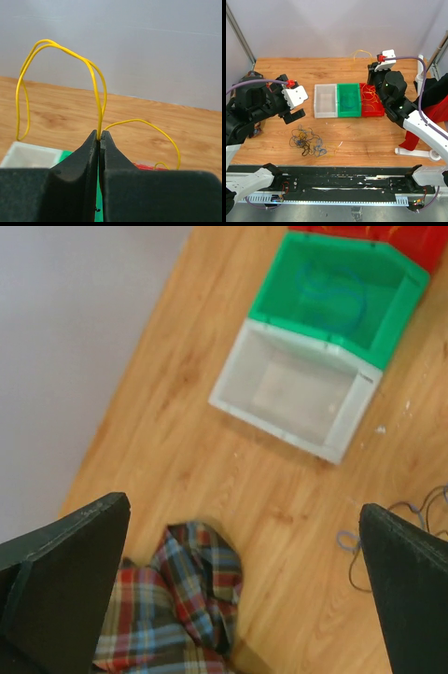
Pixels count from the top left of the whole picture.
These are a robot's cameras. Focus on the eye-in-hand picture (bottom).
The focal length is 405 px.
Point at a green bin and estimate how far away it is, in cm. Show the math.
Position in the image: (401, 310)
Edge pixels: (273, 262), (410, 317)
Span in the image = √((410 - 273)² + (317 - 262)²) = 148 px
Physical span ≈ 18.3 cm
Distance = focal length · physical span / span in the image = 405 · 18.3 / 148 = 50.1 cm
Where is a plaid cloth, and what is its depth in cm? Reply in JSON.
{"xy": [187, 598], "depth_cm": 52.3}
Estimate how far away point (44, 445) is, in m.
0.700
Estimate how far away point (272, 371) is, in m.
0.577
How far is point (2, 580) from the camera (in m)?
0.073
